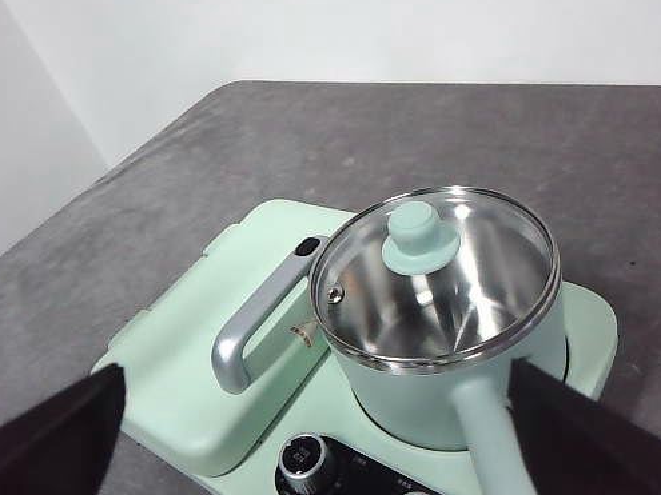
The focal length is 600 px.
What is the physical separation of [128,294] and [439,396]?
0.48 meters

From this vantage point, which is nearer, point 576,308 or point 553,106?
point 576,308

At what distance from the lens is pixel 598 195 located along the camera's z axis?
23.43 inches

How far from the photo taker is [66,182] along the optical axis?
1584 mm

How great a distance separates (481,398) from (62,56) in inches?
56.24

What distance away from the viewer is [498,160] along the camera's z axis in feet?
2.26

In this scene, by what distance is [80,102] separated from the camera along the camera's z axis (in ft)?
5.04

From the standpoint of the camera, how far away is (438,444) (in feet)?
1.26

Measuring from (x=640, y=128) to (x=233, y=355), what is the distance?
0.50 meters

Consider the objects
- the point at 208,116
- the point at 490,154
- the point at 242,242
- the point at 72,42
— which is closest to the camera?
the point at 242,242

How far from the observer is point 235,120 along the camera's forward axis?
0.99 m

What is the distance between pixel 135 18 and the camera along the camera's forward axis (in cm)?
116.5

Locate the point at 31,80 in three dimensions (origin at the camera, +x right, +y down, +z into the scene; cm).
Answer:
(-72.6, -40.6, 144.7)

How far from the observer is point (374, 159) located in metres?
0.77

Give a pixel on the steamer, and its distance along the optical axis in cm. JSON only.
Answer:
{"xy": [413, 406], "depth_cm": 36.2}

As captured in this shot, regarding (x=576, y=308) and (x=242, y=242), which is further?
(x=242, y=242)

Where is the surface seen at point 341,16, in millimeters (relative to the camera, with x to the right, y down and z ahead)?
(16, -347, 898)

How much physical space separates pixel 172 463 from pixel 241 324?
0.12m
